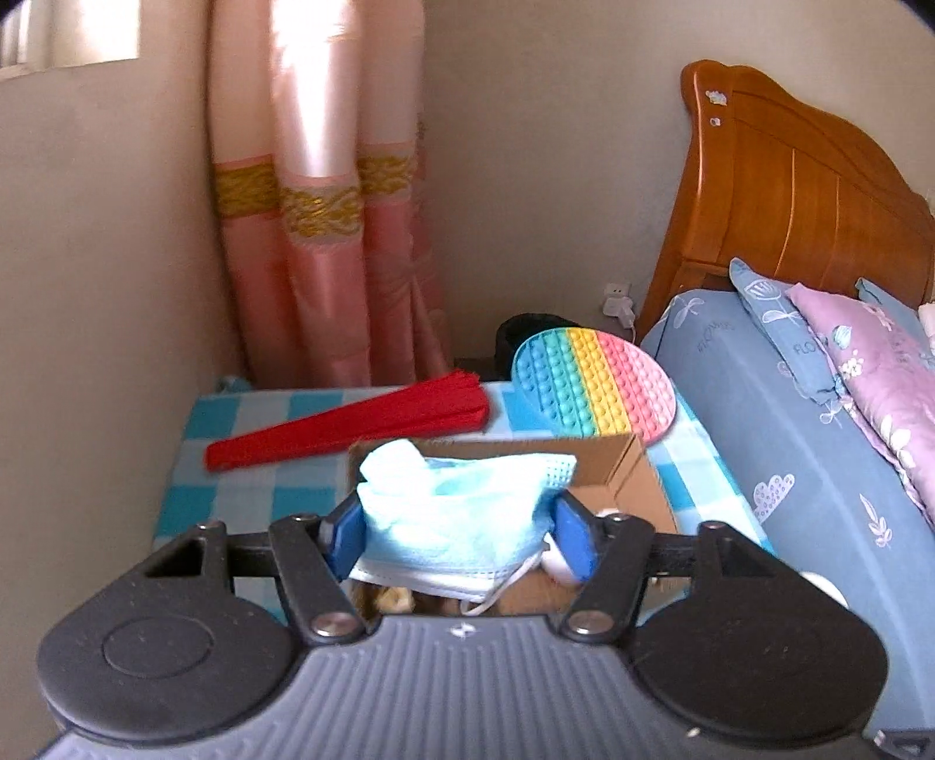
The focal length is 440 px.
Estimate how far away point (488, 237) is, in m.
1.04
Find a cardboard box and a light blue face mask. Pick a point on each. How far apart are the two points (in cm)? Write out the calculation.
Cardboard box: pixel (615, 476), depth ≈ 36.5 cm
Light blue face mask: pixel (459, 529), depth ≈ 12.4 cm
Difference across the image ≈ 14.0 cm
Depth difference = 36.5 - 12.4 = 24.1 cm
Straight-line distance = √(difference across the image² + depth difference²) = √(14.0² + 24.1²) = 27.9 cm
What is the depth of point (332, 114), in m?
0.32
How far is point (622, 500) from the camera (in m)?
0.35
